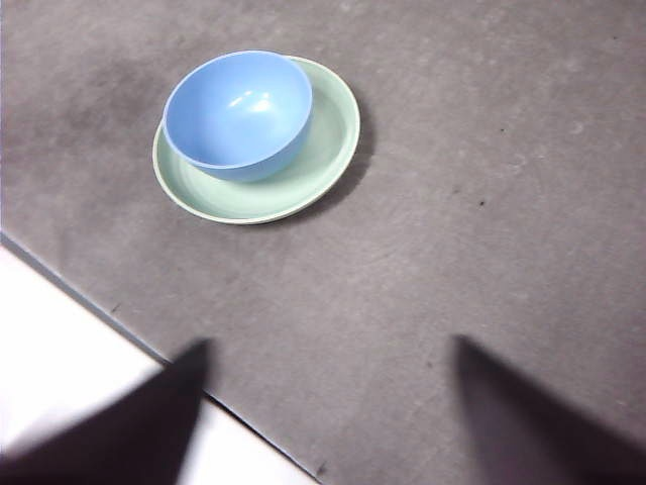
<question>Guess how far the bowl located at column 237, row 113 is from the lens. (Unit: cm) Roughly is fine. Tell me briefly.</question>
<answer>The bowl located at column 237, row 113 appears at a camera distance of 46 cm.</answer>
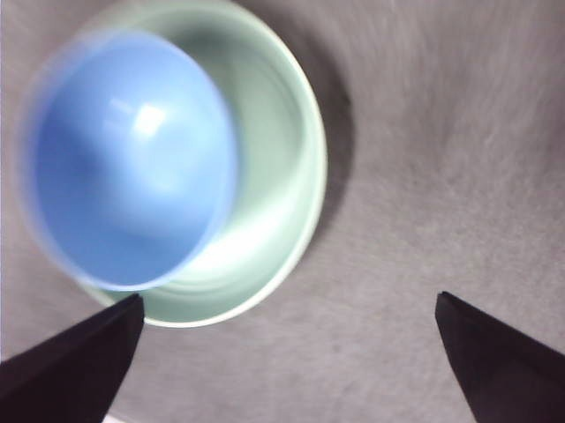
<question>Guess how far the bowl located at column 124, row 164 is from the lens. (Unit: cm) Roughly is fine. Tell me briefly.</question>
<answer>The bowl located at column 124, row 164 appears at a camera distance of 27 cm.</answer>
